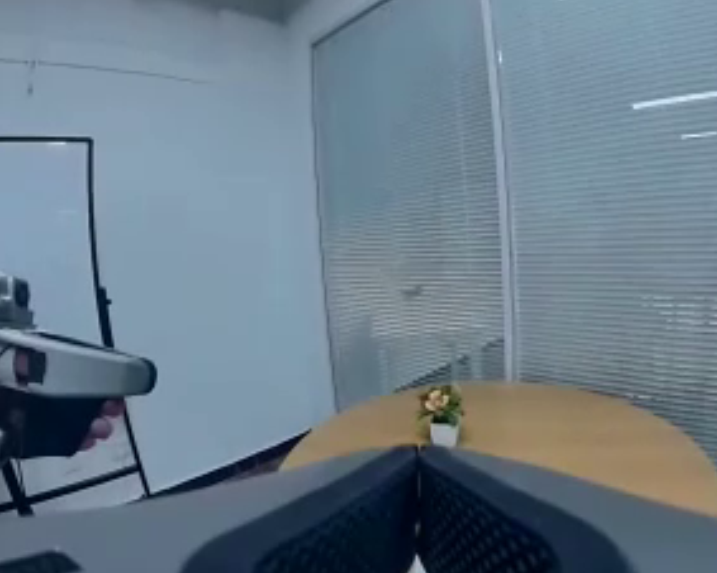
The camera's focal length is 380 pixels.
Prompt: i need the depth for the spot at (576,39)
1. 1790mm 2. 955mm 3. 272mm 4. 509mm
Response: 2.

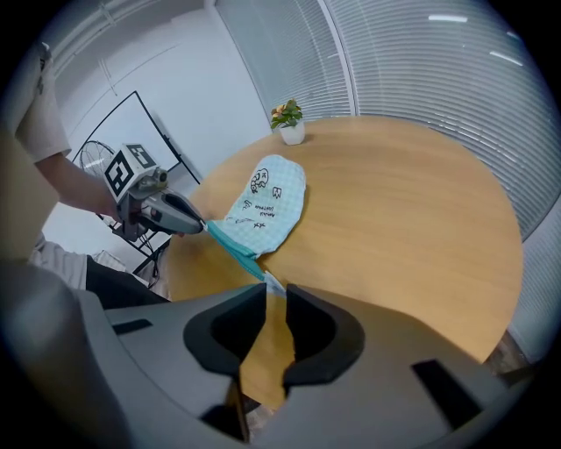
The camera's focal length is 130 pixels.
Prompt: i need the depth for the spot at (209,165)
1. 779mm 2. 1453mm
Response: 2.

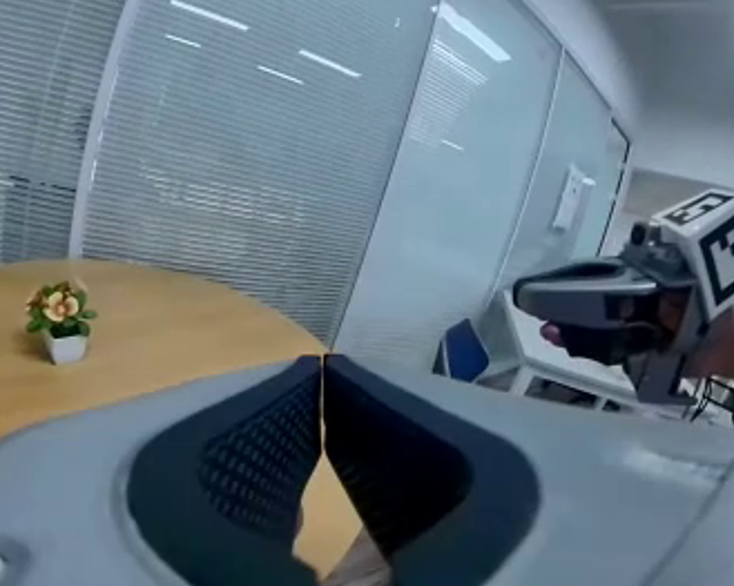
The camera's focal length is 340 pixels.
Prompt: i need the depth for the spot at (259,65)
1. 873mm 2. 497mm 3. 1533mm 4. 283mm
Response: 1.

